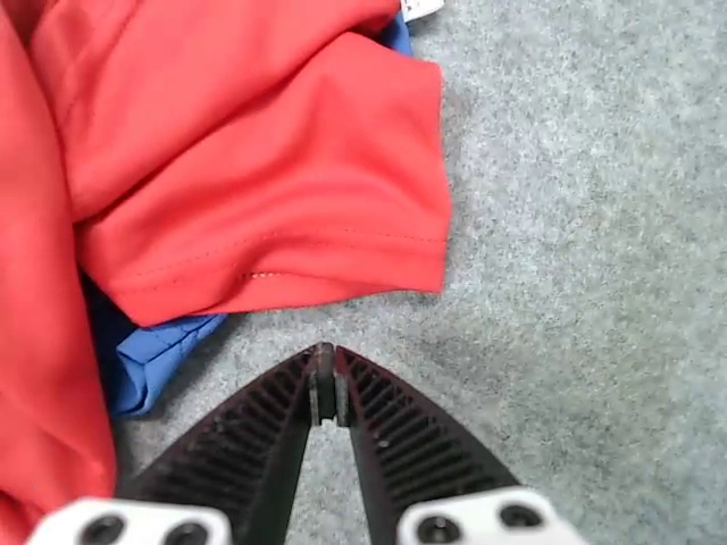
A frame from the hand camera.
The range from the camera to the blue shirt at 147,353 is 15.4 centimeters.
The z-distance from the camera to the red shirt at 249,147 is 15.2 centimeters.
Of the two, the spot at 449,233 and the spot at 262,127, the farther is the spot at 449,233.
Seen from the camera, of the spot at 539,413 and the spot at 100,210 the further one is the spot at 539,413.
The estimated depth of the spot at 554,442 from the camera is 17.1 centimeters.
The z-distance from the camera to the spot at 77,254 is 14.3 centimeters.
The real-world distance between the red shirt at 249,147 and the blue shirt at 147,353 is approximately 6.8 centimeters.
Relative to the camera, the spot at 242,185 sits at a depth of 15.4 centimeters.
